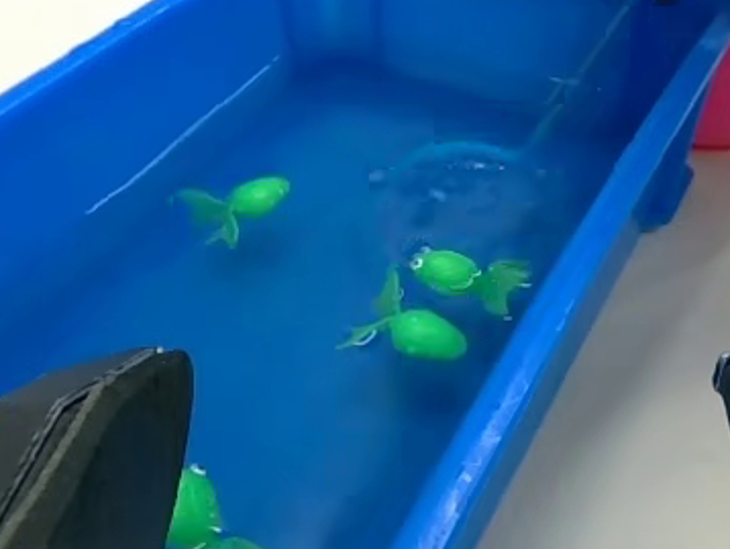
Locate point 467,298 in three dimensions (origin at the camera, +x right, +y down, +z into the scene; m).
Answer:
(0.034, 0.008, 0.268)

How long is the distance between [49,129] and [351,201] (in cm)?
11.1

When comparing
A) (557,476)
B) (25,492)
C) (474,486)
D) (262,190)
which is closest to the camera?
(25,492)

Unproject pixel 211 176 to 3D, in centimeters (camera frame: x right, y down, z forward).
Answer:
(-6.2, -3.9, 33.2)

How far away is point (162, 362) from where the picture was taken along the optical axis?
88 millimetres

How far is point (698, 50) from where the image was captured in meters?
0.268

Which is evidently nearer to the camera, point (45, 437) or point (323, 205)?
point (45, 437)

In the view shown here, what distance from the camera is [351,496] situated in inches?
8.76

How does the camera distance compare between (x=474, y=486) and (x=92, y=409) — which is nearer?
(x=92, y=409)

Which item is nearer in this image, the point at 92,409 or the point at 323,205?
the point at 92,409

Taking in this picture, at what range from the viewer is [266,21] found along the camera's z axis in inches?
13.54

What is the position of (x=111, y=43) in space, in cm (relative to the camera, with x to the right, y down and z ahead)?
(-8.3, -7.5, 27.7)

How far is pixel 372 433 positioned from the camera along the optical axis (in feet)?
0.782

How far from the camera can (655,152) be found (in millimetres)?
231

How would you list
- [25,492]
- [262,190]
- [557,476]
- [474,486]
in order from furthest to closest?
[262,190] → [557,476] → [474,486] → [25,492]

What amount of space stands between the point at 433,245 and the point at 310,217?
0.053 m

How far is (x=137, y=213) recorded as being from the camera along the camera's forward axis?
1.008 feet

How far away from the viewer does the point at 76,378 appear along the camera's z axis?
77 millimetres

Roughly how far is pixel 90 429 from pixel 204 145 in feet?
0.894

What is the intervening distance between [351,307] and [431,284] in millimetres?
29

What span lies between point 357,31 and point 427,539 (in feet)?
0.910

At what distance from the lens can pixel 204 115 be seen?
0.327 metres

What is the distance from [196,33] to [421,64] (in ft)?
0.337
